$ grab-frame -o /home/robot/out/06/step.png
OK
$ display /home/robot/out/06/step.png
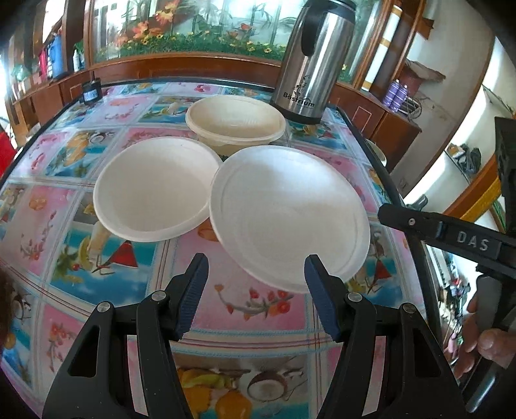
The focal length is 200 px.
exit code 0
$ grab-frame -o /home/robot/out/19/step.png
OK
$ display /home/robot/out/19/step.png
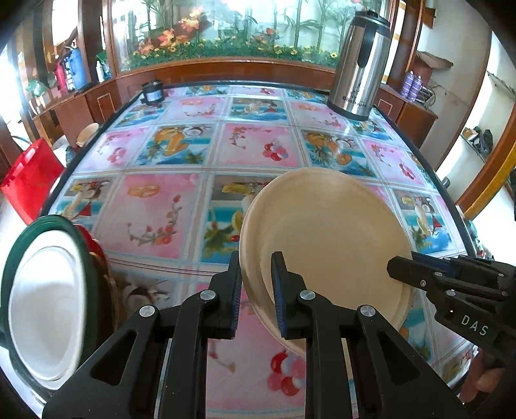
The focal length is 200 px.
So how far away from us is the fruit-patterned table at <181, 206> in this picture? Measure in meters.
0.232
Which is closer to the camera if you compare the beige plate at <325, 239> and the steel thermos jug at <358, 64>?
beige plate
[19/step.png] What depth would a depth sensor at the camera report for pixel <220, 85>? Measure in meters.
0.498
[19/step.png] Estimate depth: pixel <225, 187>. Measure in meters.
0.255
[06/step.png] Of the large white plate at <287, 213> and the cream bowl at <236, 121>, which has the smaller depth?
large white plate
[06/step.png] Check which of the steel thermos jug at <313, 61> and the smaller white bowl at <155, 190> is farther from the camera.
steel thermos jug
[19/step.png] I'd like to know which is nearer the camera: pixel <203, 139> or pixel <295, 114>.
pixel <203, 139>
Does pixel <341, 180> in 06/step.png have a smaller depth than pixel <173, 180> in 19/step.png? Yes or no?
Yes.
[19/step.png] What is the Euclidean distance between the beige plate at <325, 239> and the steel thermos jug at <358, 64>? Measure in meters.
0.417
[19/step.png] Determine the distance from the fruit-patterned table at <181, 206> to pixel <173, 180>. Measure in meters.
0.050
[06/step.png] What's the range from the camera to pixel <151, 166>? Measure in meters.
0.195
